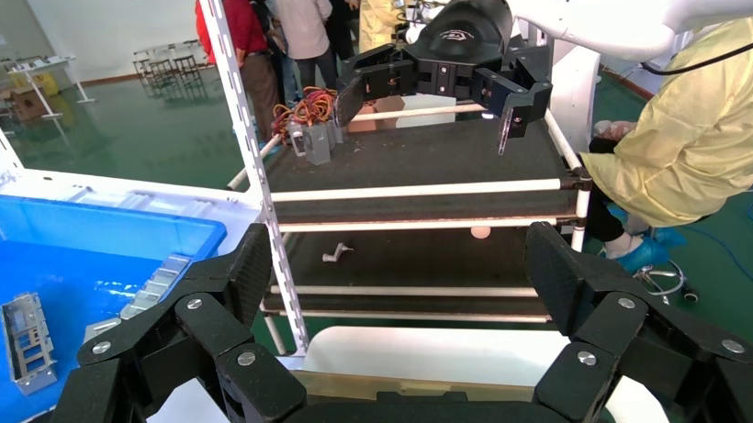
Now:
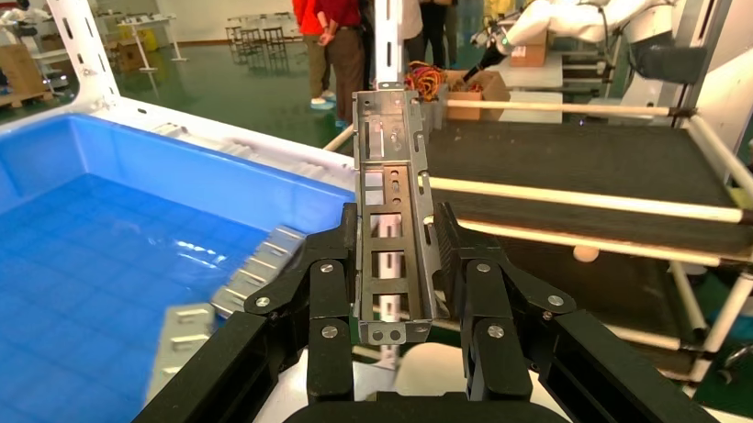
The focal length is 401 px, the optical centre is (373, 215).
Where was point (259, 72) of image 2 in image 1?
[176, 103]
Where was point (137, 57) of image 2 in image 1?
[37, 104]
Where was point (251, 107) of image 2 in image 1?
[171, 141]
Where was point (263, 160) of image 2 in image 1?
[159, 205]
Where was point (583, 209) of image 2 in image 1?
[454, 197]
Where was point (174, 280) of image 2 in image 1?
[90, 308]
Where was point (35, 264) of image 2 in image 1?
out of view
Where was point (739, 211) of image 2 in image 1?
[559, 180]
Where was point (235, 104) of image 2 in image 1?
[154, 139]
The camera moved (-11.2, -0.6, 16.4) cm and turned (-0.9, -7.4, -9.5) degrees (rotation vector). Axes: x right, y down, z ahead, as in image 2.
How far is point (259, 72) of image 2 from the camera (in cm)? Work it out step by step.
In image 1: (176, 103)
Lens distortion: small
Without the rotation = (176, 103) rotated by (0.9, 7.4, 9.5) degrees = (256, 76)
Shift in y = 76 − 72 = 4 px, too small to triangulate
Estimated depth ≈ 477.5 cm
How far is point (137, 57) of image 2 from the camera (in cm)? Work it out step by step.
In image 1: (37, 104)
Lens distortion: small
Without the rotation = (37, 104) rotated by (0.9, 7.4, 9.5) degrees = (136, 62)
Shift in y = 62 − 57 = 5 px, too small to triangulate
Estimated depth ≈ 502.3 cm
